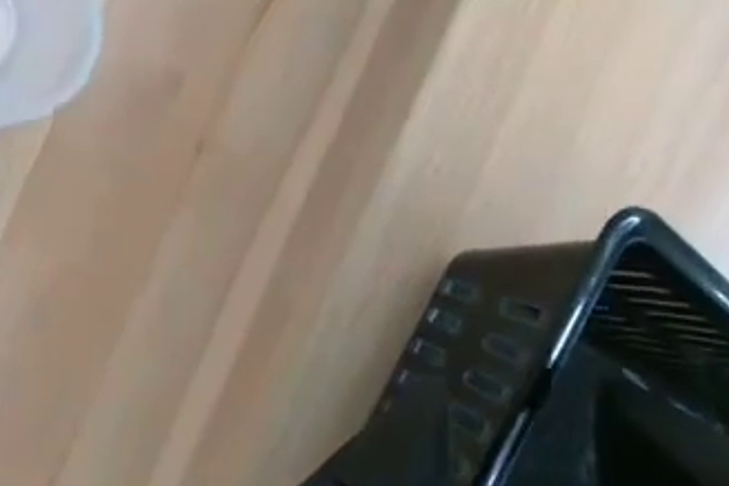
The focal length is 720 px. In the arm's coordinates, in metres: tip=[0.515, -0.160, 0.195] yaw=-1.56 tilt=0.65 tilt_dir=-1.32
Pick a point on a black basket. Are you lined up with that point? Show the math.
Black basket: pixel (550, 316)
Going straight down, the gripper lands at: (336, 351)
Gap right in the image ≈ 0.015 m
Gap up in the image ≈ 0.014 m
Image right, in the arm's axes = (cos(yaw), sin(yaw)) = (cos(-1.56), sin(-1.56)) = (0.011, -1.000)
Image up, in the arm's axes = (-sin(yaw), cos(yaw)) = (1.000, 0.011)
Move = gap right * image right + gap up * image up = 0.015 * (0.011, -1.000) + 0.014 * (1.000, 0.011) = (0.014, -0.015) m
Target = tip + move = (0.515, -0.160) + (0.014, -0.015) = (0.529, -0.175) m
Distance to move = sqrt(0.014^2 + (-0.015)^2) = 0.021 m
Lined up (within 0.02 m)? 0.021 >= 0.02, so no
